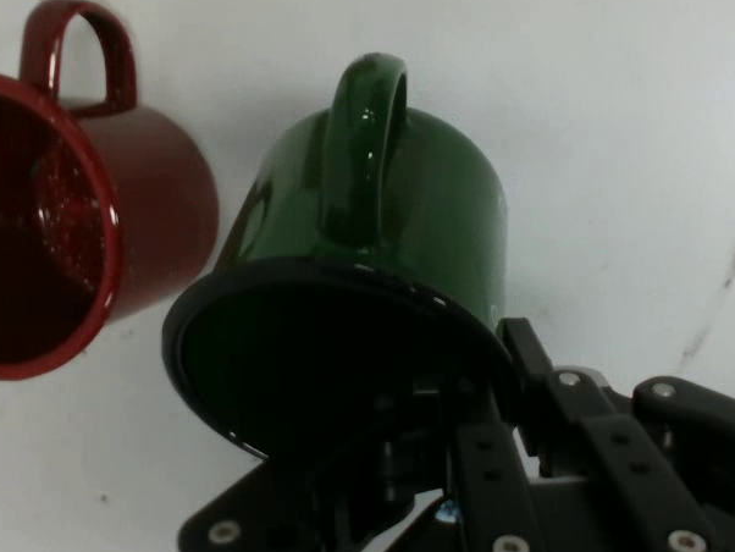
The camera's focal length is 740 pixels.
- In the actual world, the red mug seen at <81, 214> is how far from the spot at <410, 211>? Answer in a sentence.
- The red mug seen at <81, 214> and the spot at <410, 211> sit about 201 mm from each other.
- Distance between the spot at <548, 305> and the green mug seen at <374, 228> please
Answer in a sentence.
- Taking depth into account, the spot at <548, 305> and the green mug seen at <374, 228> are 149 mm apart.
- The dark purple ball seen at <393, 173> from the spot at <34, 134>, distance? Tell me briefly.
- I can't spot any dark purple ball.
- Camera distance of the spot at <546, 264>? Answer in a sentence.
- The distance between the lens and the spot at <546, 264> is 283 mm.
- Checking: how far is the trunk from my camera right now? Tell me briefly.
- I don't see the trunk anywhere in the frame.
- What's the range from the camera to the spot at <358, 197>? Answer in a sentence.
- Along the camera's viewing axis, the spot at <358, 197> is 153 mm out.
